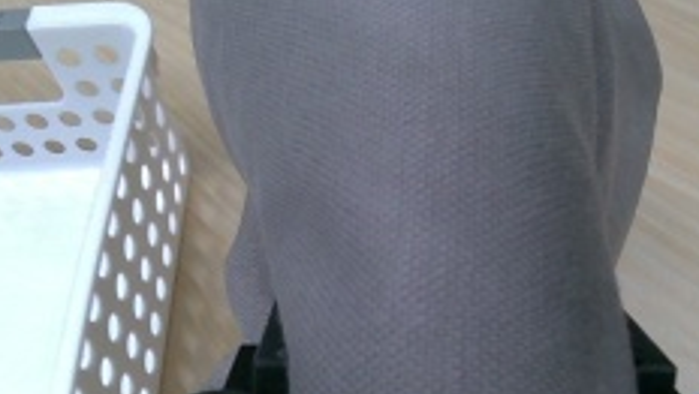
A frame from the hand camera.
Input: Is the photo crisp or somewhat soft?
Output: The photo is somewhat soft, with fine detail blurred.
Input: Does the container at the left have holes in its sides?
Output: Yes, its sides have rows of holes.
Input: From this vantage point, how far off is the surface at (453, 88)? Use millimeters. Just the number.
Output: 70
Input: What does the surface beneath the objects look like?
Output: Light brown with a wood-like grain
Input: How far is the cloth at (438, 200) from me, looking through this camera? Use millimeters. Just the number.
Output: 65
